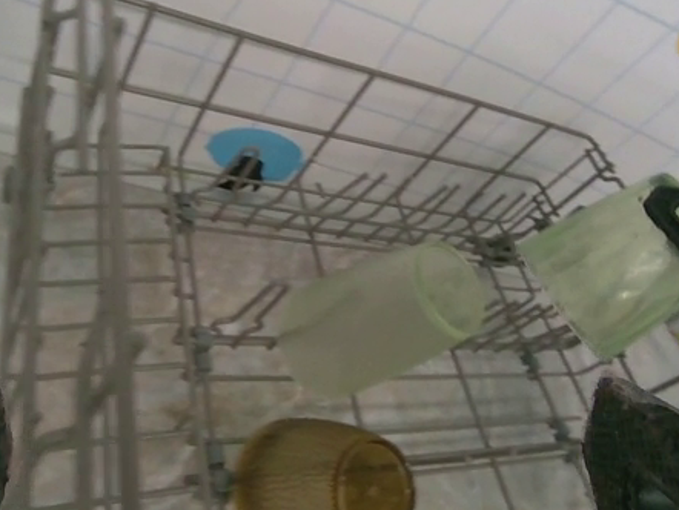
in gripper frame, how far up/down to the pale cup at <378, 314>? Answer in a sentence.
Move the gripper 5.3 inches down.
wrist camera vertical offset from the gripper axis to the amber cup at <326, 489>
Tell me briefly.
6.6 inches down.
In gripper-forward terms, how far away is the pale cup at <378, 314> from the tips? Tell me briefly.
7.9 inches more.
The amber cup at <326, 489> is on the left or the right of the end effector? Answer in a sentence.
The answer is right.
